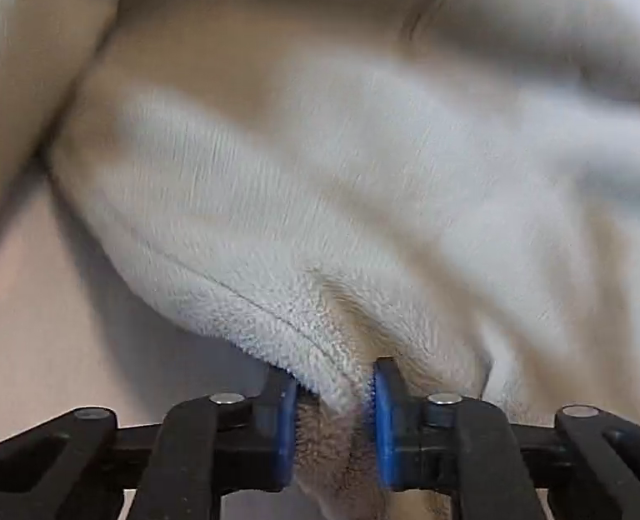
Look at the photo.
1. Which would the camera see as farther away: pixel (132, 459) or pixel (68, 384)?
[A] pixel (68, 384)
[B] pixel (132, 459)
[A]
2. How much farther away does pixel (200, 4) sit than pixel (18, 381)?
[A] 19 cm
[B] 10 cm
[B]
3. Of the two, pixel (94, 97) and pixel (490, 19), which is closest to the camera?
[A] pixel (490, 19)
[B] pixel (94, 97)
[B]
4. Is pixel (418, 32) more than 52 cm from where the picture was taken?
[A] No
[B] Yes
[A]
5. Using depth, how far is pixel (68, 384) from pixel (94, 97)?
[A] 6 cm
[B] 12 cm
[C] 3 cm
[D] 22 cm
[B]
